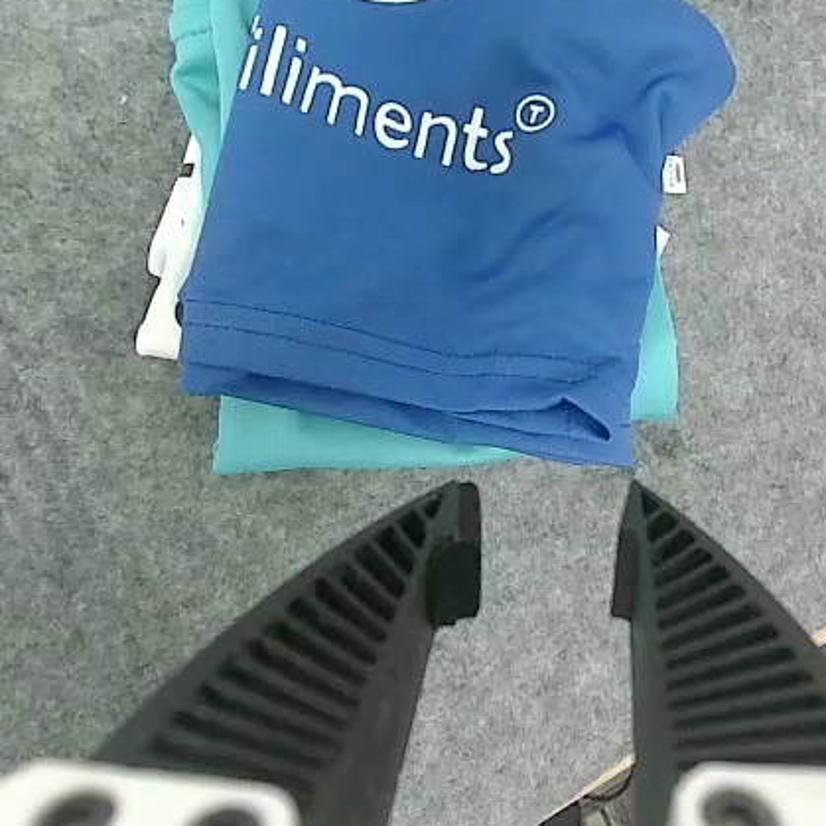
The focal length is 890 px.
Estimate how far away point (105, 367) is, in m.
0.284
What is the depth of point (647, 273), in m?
0.270
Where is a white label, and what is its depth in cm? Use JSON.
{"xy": [675, 168], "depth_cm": 31.3}
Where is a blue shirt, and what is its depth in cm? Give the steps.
Location: (470, 89)
Edge pixels: (232, 113), (654, 223)
Size in the image = sqrt((654 - 232)^2 + (223 - 113)^2) = 436 px
Physical size: about 12.5 cm
Distance = focal length * physical size / size in the image = 890 * 12.5 / 436 = 25.5 cm
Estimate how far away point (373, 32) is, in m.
0.256
